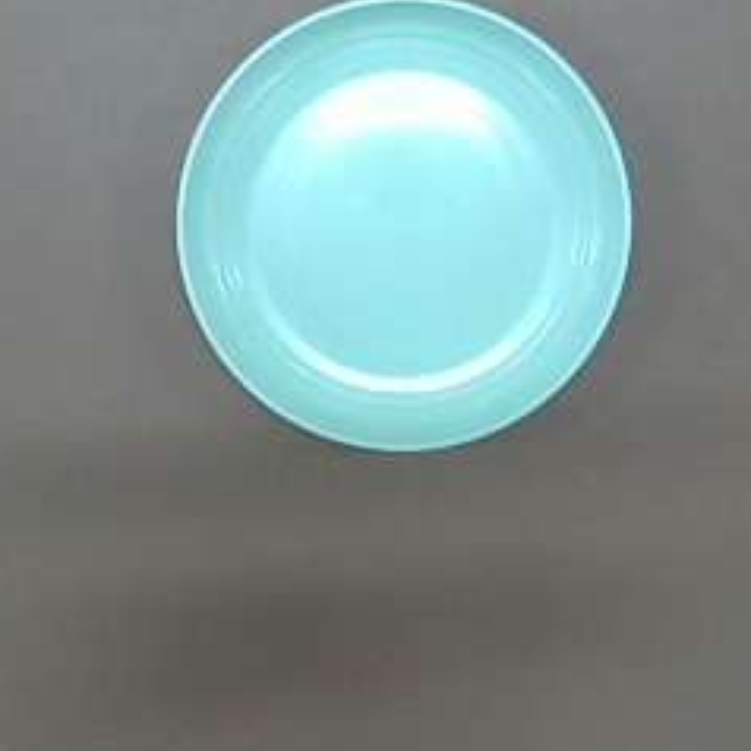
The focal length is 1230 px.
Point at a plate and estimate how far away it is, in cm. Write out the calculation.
Location: (408, 181)
Endpoints: (178, 224), (629, 224)
Size in pixels = 629 - 178 = 451 px
True size: about 19.7 cm
Depth = focal length * true size / size in pixels = 1230 * 19.7 / 451 = 53.7 cm
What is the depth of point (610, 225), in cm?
53.7
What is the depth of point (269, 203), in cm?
54.7
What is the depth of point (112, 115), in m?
0.545
